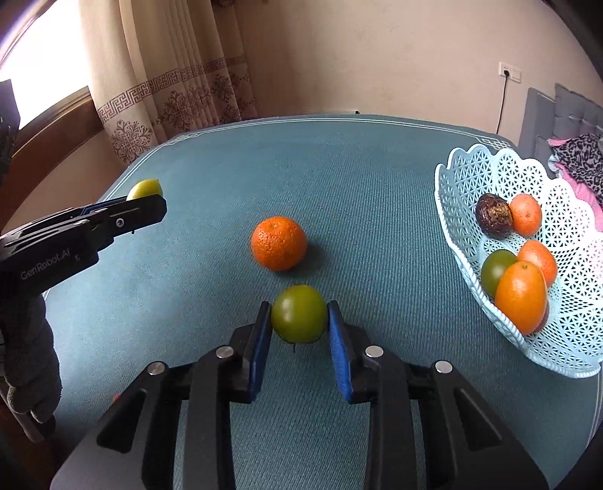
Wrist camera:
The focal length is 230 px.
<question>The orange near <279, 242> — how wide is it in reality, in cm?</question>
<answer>approx. 3.8 centimetres</answer>
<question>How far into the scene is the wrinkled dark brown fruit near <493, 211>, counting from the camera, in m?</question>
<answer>approx. 0.141 metres</answer>
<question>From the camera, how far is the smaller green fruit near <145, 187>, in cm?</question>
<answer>approx. 12.9 centimetres</answer>
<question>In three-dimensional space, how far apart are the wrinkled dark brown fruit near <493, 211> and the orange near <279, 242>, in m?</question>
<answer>approx. 0.177 metres</answer>
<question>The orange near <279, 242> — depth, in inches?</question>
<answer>approx. 6.0 inches</answer>
